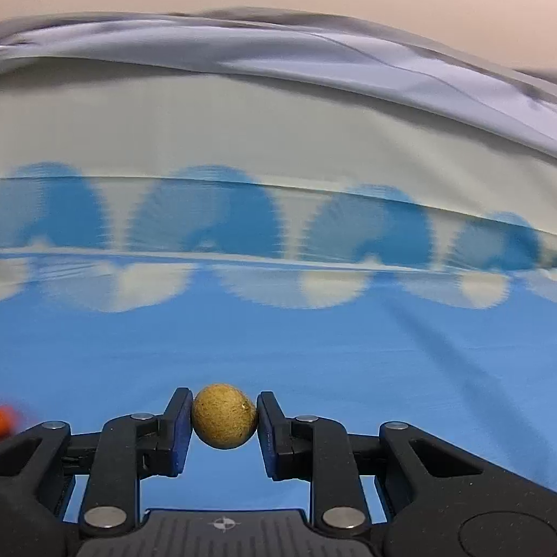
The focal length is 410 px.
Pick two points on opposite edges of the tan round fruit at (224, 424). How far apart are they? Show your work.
Real span ≈ 2.1 cm
Opposite edges: (224, 384), (224, 449)
Apparent span = 449 - 384 = 65 px
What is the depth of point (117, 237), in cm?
67.8
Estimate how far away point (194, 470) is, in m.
0.342
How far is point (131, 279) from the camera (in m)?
0.653
